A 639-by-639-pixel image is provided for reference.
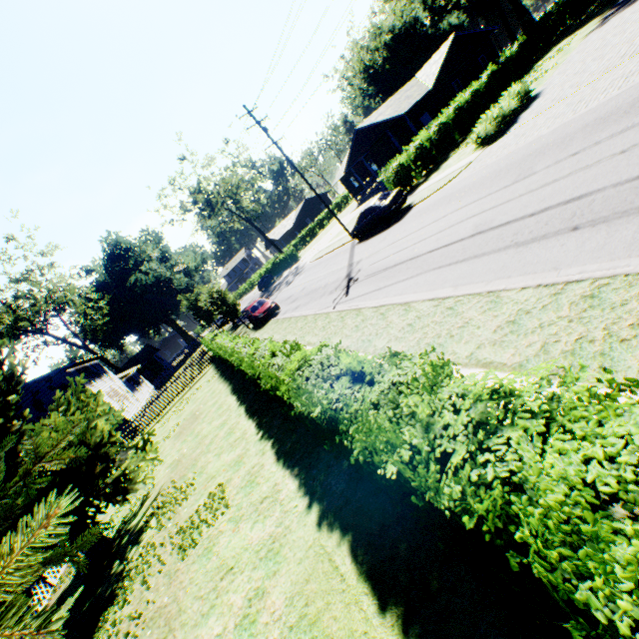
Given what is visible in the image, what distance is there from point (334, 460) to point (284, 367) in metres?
2.04

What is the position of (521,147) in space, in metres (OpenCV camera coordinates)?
(7.85, -6.69, 12.41)

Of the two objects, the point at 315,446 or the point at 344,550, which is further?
the point at 315,446

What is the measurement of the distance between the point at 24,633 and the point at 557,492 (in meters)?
3.07

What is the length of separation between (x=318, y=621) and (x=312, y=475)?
238cm

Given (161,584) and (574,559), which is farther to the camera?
(161,584)

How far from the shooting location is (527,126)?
45.9 feet

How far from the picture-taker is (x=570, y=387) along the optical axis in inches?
83.4

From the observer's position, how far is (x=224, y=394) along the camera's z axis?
1647 cm

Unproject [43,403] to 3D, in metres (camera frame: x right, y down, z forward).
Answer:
(-23.09, 7.06, 26.72)

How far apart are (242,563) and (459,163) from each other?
66.3 ft

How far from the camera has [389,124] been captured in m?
29.7

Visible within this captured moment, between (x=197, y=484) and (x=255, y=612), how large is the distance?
6033mm

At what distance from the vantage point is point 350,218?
130 ft

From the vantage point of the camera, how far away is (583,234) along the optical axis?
5.93 metres

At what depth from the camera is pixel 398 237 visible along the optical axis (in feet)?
50.6

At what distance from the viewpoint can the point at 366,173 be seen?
142 feet

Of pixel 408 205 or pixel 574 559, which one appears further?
pixel 408 205

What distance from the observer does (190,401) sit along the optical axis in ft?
72.1

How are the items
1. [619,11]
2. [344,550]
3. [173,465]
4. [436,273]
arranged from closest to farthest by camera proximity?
1. [344,550]
2. [436,273]
3. [173,465]
4. [619,11]

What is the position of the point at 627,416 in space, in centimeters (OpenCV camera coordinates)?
(158, 50, 164)

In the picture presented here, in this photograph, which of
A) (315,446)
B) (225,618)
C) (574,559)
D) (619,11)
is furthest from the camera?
(619,11)

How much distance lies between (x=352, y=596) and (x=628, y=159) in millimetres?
9497
